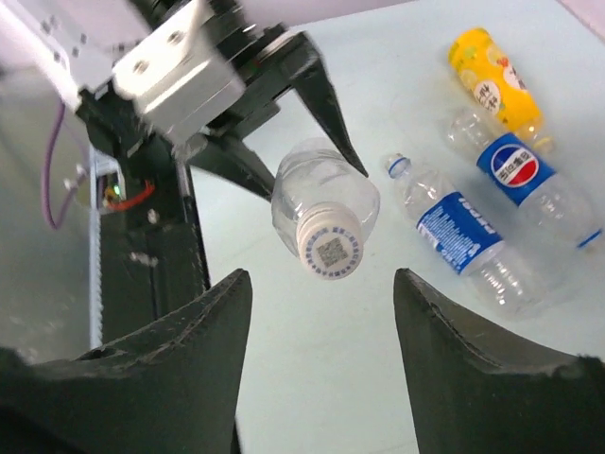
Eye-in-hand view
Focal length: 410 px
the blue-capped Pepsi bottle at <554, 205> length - 0.236 m
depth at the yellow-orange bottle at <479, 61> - 0.562 m
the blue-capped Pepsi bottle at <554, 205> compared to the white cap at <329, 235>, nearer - the white cap
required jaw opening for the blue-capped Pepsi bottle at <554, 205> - 0.056 m
